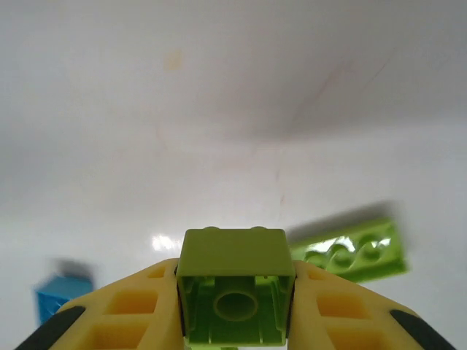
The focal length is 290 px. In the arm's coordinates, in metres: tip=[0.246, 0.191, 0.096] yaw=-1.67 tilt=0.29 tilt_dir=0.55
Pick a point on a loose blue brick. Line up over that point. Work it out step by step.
Loose blue brick: at (62, 292)
Going straight down, the gripper lands at: (236, 277)
Offset right in the image ~ -0.136 m
Offset up in the image ~ -0.075 m
Image right, in the arm's axes = (cos(yaw), sin(yaw)) = (cos(-1.67), sin(-1.67)) = (-0.099, -0.995)
Image up, in the arm's axes = (-sin(yaw), cos(yaw)) = (0.995, -0.099)
Move = offset right * image right + offset up * image up = -0.136 * (-0.099, -0.995) + (-0.075) * (0.995, -0.099) = (-0.061, 0.143) m
Target = tip + move = (0.246, 0.191) + (-0.061, 0.143) = (0.185, 0.334) m
Length of the move = sqrt((-0.061)**2 + 0.143**2) = 0.155 m
Lined up before the move (within 0.02 m)? 0.155 >= 0.02, so no
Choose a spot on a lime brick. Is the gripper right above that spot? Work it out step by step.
Lime brick: at (235, 270)
Going straight down, the gripper lands at: (236, 277)
Offset right in the image ~ 0.003 m
Offset up in the image ~ 0.014 m
Image right, in the arm's axes = (cos(yaw), sin(yaw)) = (cos(-1.67), sin(-1.67)) = (-0.099, -0.995)
Image up, in the arm's axes = (-sin(yaw), cos(yaw)) = (0.995, -0.099)
Move = offset right * image right + offset up * image up = 0.003 * (-0.099, -0.995) + 0.014 * (0.995, -0.099) = (0.014, -0.004) m
Target = tip + move = (0.246, 0.191) + (0.014, -0.004) = (0.260, 0.187) m
Length of the move = sqrt(0.014**2 + (-0.004)**2) = 0.015 m
Lined up (within 0.02 m)? 0.015 < 0.02, so yes
